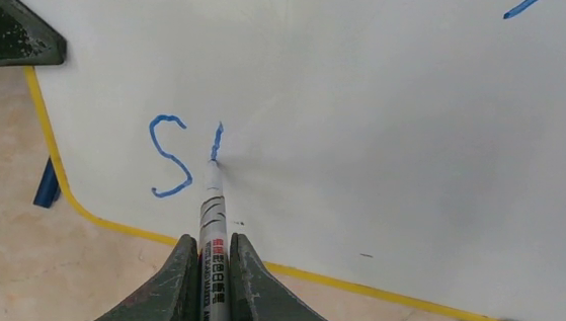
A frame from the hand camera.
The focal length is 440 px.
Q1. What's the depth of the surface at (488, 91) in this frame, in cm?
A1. I'd estimate 16.2 cm.

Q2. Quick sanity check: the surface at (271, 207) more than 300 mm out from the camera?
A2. No

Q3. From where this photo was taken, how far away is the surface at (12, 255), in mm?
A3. 273 mm, roughly.

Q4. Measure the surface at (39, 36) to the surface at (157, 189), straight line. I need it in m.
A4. Around 0.093 m, point to point.

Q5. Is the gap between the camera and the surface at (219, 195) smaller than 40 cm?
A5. Yes

